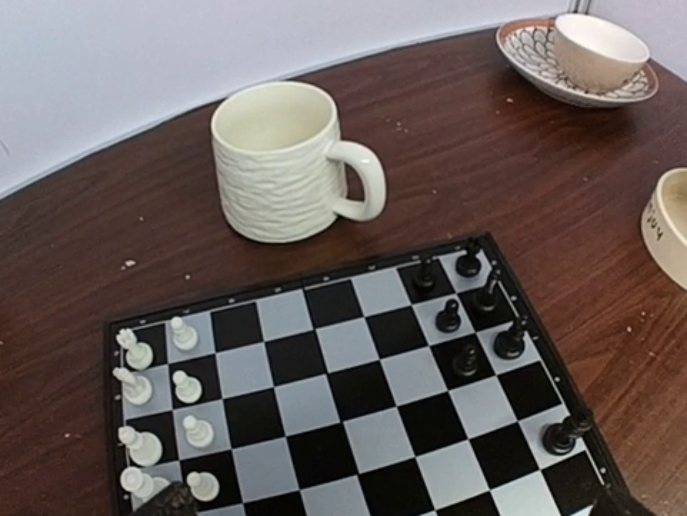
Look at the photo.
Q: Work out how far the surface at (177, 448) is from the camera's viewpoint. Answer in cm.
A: 24.9 cm
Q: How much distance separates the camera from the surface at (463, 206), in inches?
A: 15.1 in
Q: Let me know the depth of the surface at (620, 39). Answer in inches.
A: 18.7 in
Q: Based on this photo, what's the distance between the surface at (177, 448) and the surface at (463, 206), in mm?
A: 279 mm
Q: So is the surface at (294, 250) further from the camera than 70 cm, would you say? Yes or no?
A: no
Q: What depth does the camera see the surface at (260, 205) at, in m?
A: 0.332 m
